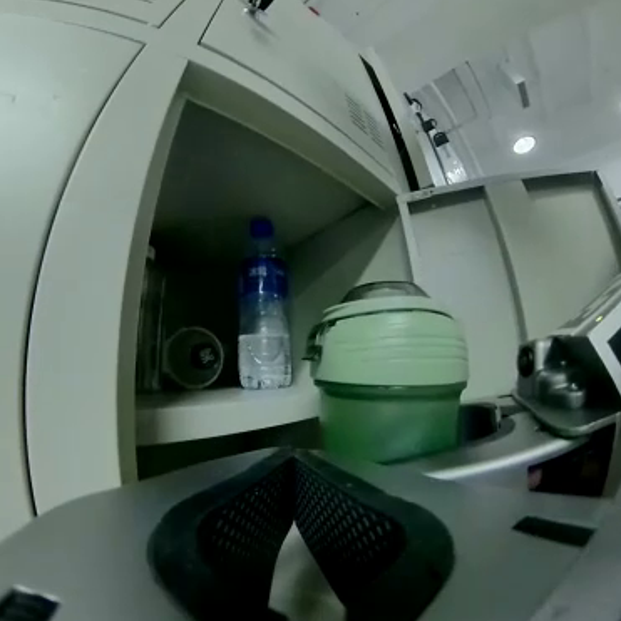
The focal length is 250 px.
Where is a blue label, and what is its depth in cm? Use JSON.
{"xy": [263, 275], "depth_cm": 30.5}
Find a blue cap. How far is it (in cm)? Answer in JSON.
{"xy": [258, 228], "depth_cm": 32.9}
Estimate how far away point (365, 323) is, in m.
0.108
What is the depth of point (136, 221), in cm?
8.4
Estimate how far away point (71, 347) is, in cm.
6.3
